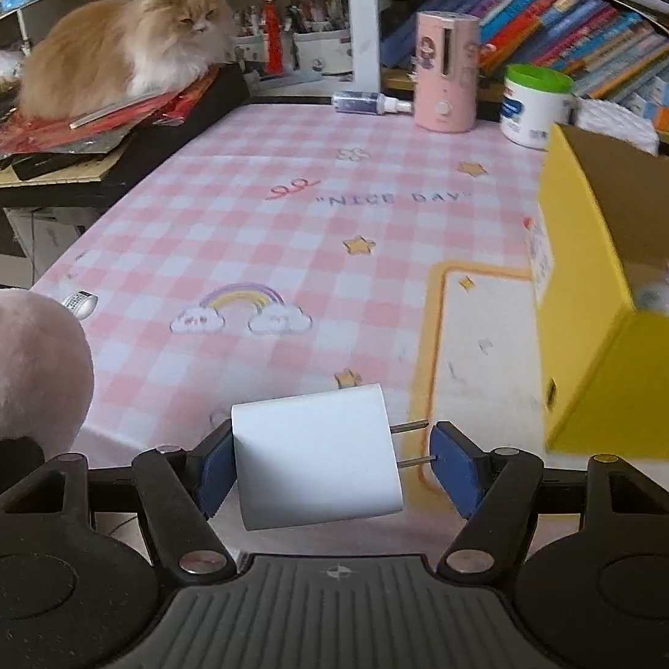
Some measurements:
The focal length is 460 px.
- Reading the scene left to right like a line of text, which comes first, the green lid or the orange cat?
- The orange cat.
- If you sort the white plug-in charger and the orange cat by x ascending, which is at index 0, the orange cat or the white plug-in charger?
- The orange cat.
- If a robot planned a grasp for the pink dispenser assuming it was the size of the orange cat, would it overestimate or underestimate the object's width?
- Overestimate.
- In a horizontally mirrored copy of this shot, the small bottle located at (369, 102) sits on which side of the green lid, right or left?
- Right.
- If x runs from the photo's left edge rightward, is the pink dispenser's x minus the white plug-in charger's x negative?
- No.
